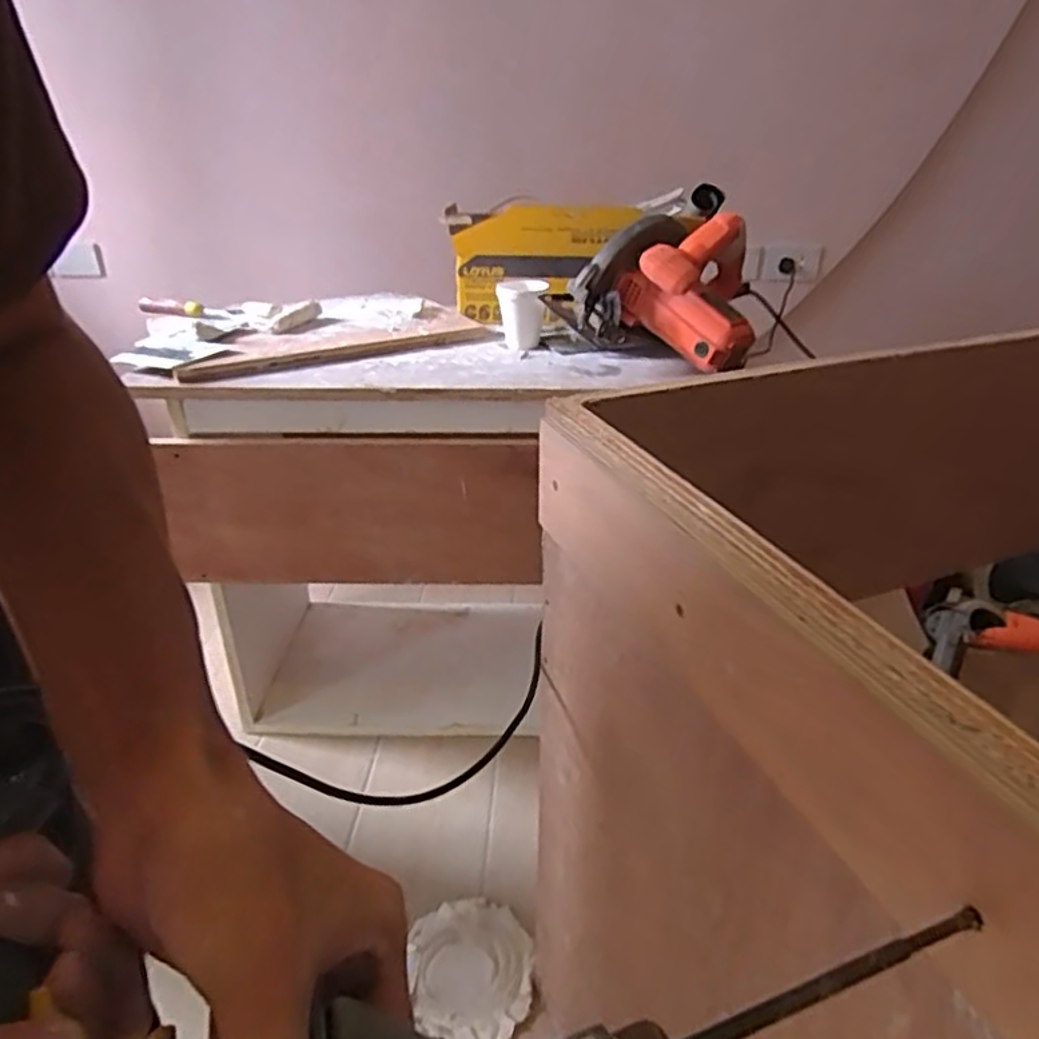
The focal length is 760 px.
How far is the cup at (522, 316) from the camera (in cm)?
115.1
